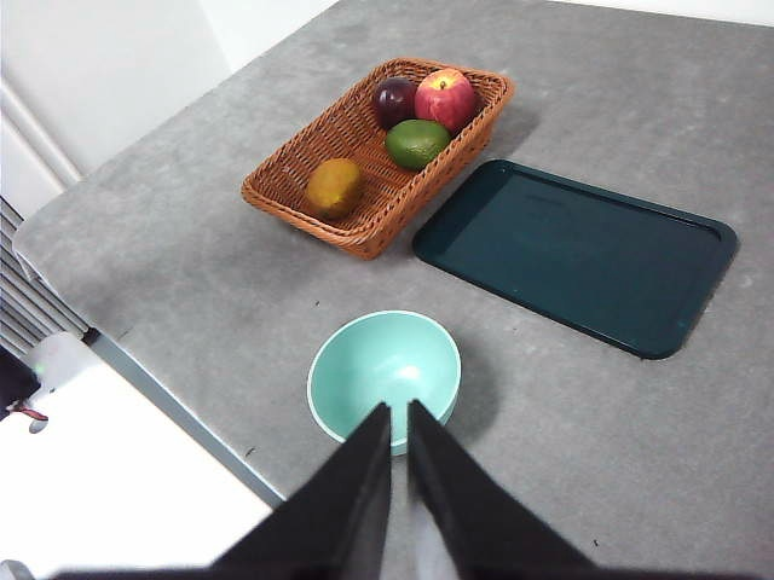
> Find the real distance, not the image one, between the red apple located at [445, 97] and the dark purple fruit located at [392, 99]. Tell me briefly.
Around 6.7 cm.
> which is nearer, the red apple located at [445, 97] or the flat dark green tray located at [579, 254]
Answer in a sentence.
The flat dark green tray is the nearer one.
> For my lab report, what is the width of the yellow-brown fruit located at [335, 186]? Tell me briefly.
Around 6.0 cm across.
> Taking depth into account, what's the distance between the yellow-brown fruit located at [335, 186] and the green fruit located at [417, 143]? Tell me briefly.
About 10.2 cm, straight-line.
> How long is the flat dark green tray located at [579, 254] physically? Answer in a sentence.
It's 26.9 cm long.
